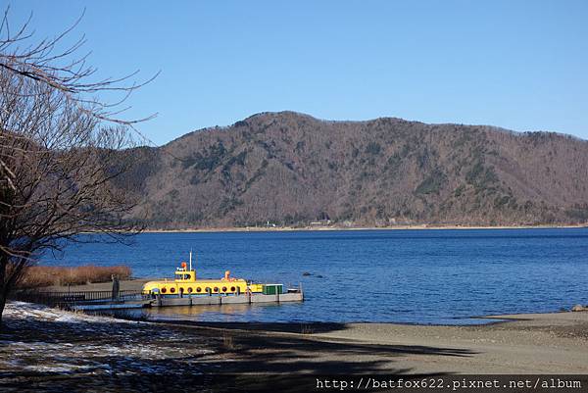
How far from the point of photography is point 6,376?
1259 cm

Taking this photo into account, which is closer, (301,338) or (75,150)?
(75,150)

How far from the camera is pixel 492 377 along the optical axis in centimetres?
1602

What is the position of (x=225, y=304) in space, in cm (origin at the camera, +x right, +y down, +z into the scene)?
(-433, 685, 4816)

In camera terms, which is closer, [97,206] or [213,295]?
[97,206]

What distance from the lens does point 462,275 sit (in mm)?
78938

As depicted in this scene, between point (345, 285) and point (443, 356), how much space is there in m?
47.5

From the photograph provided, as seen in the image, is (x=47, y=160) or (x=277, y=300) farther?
(x=277, y=300)

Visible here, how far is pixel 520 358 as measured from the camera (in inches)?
819

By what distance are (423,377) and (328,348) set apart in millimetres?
4833

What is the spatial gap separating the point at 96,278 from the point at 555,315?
38537 millimetres

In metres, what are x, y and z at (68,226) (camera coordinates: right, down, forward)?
(-5.62, 0.76, 18.84)

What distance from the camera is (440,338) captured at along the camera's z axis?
29.4m

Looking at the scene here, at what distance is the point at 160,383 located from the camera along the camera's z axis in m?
13.7

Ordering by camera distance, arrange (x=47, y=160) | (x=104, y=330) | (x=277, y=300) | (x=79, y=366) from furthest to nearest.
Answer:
(x=277, y=300) > (x=104, y=330) > (x=47, y=160) > (x=79, y=366)

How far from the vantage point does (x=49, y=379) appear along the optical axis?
1277cm

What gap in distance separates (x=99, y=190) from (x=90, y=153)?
101 cm

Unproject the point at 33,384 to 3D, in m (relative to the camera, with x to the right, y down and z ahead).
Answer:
(-4.21, 3.05, 12.27)

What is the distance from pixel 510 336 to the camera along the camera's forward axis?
1231 inches

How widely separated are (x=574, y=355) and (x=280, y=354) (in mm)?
10442

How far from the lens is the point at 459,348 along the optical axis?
2403cm

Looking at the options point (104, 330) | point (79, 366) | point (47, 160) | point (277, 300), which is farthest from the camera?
point (277, 300)

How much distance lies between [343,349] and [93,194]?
7.59m
